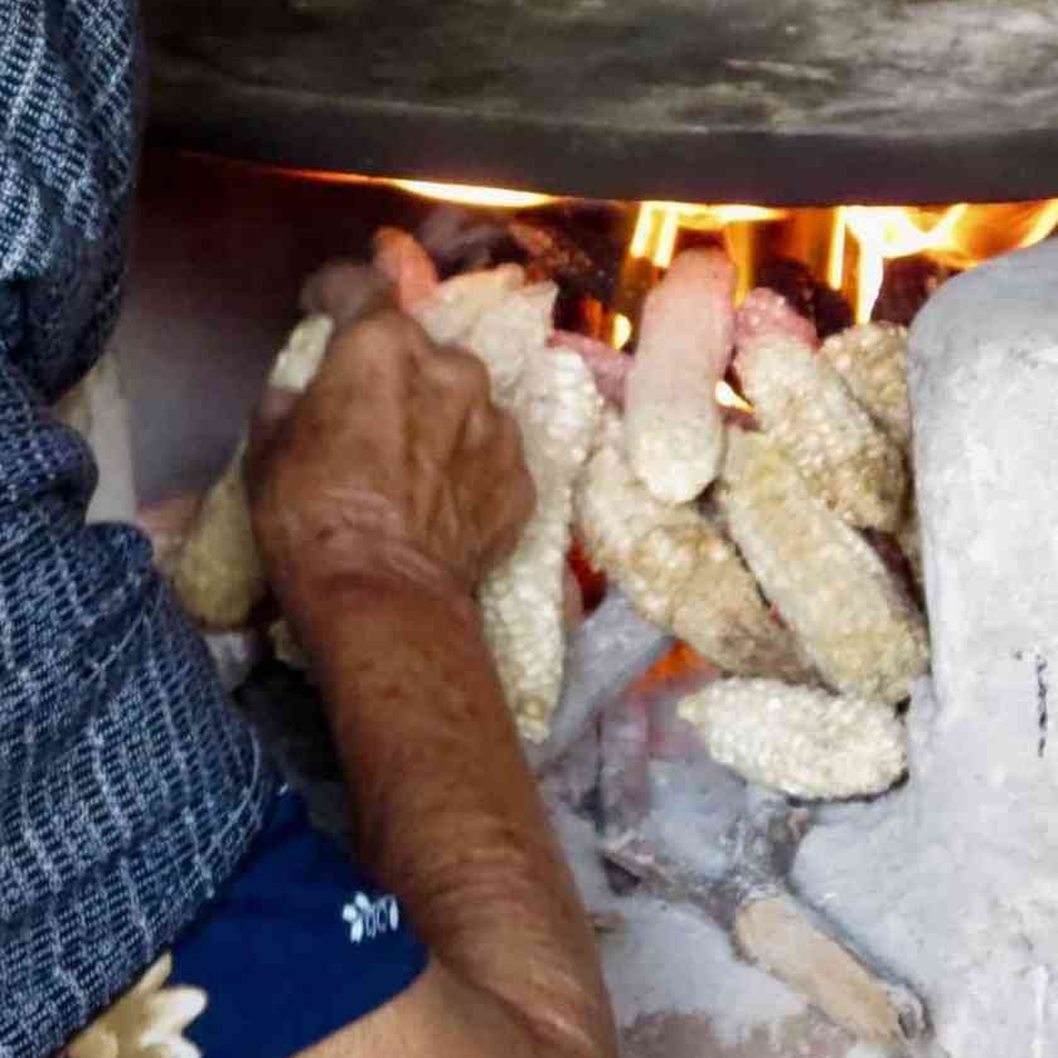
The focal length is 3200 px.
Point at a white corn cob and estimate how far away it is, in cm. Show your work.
Pixel: (544, 538)
Edge pixels: (522, 731), (563, 353)
Size in pixels = sqrt((563 - 522)**2 + (731 - 353)**2) = 380 px
Real size ~ 15.0 cm
Depth = focal length * real size / size in pixels = 3200 * 15.0 / 380 = 126.3 cm
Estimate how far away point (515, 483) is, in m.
1.24
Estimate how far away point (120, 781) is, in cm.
95.0
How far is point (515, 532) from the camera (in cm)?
124.6
